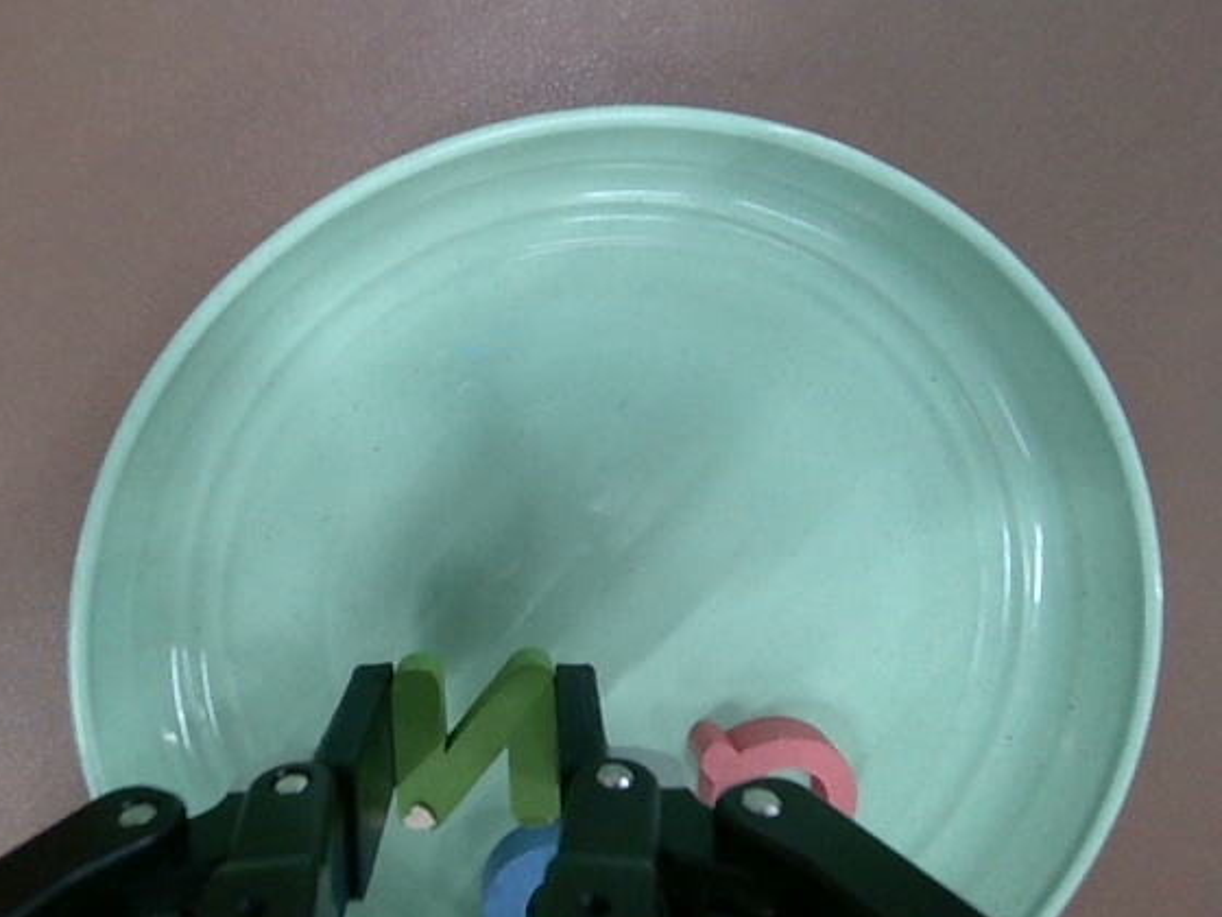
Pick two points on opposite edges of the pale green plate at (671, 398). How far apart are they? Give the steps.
Actual span ≈ 18.3 cm
Edges: (128, 415), (1157, 558)
Span in the image = √((1157 - 128)² + (558 - 415)²) = 1039 px
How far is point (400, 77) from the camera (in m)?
0.16
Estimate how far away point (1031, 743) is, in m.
0.17
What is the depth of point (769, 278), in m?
0.16
